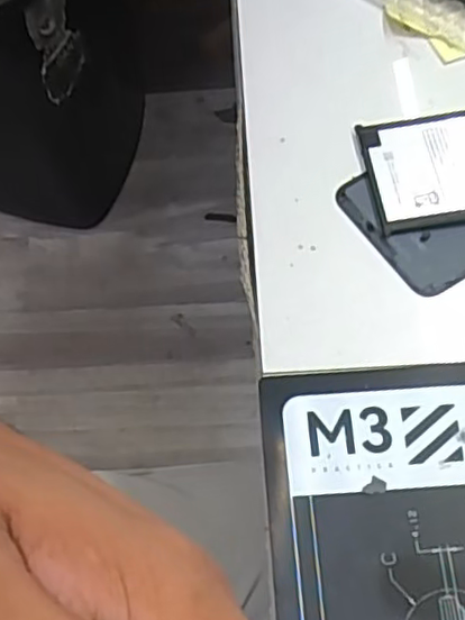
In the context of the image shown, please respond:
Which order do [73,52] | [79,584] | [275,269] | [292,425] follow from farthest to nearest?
[73,52], [275,269], [292,425], [79,584]

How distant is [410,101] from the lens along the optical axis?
1.235 feet

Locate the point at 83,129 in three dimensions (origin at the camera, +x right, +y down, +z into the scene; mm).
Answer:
(-226, -272, 1112)

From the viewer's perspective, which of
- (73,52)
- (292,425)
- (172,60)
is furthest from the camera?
(172,60)

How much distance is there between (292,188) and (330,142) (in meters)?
0.033

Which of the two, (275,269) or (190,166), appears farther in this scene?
(190,166)

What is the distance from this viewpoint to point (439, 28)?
40.0 centimetres

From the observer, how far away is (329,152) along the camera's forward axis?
36.7 centimetres

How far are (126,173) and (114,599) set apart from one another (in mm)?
1343

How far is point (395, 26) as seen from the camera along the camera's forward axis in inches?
15.95

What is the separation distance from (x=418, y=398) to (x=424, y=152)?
0.130 meters

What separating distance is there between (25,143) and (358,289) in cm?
87.2

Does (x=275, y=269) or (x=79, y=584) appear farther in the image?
(x=275, y=269)

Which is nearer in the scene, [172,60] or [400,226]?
[400,226]

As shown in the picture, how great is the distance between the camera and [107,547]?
0.128 m

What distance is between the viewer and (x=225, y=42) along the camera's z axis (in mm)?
1252

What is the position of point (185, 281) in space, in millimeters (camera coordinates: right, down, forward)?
(-81, -49, 1246)

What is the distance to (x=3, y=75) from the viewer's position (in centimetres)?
93.8

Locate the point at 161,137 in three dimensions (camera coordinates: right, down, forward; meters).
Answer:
(-0.136, -0.329, 1.400)

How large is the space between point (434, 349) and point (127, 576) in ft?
0.720

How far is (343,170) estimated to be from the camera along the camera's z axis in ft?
1.186

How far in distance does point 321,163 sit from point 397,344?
10.6 cm

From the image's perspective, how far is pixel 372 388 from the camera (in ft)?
1.005
